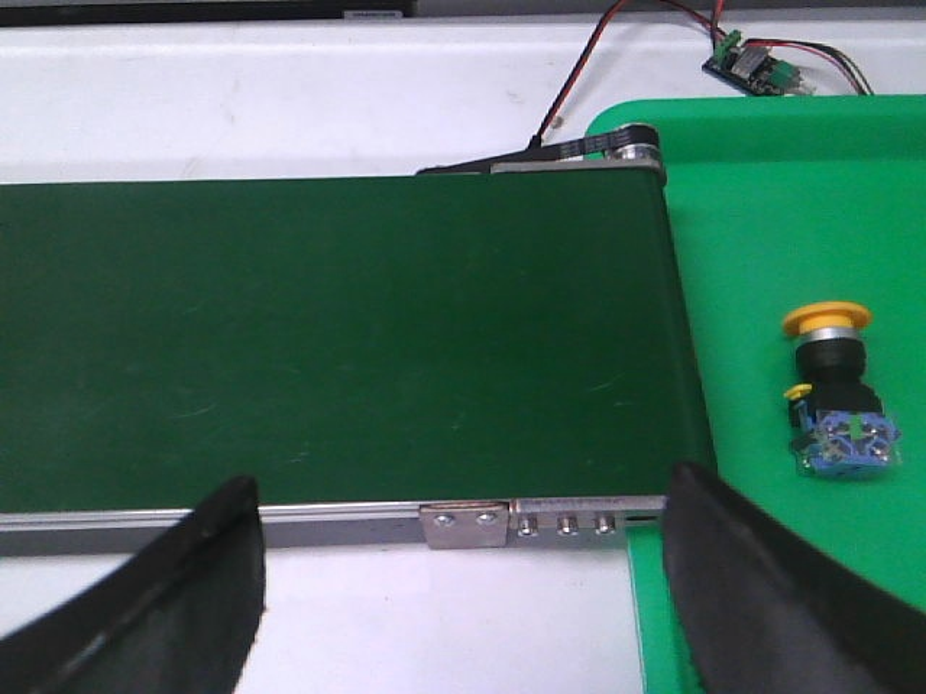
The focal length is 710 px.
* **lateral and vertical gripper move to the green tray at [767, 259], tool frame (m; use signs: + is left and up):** [-0.156, -0.026]
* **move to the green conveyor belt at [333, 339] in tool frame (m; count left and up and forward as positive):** [0.054, -0.031, 0.164]
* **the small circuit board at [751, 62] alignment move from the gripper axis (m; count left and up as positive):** [-0.167, 0.070]
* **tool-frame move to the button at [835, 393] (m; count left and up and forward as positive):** [-0.158, -0.063, 0.184]
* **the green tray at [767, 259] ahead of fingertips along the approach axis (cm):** 26.6
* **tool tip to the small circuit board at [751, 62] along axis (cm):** 35.6
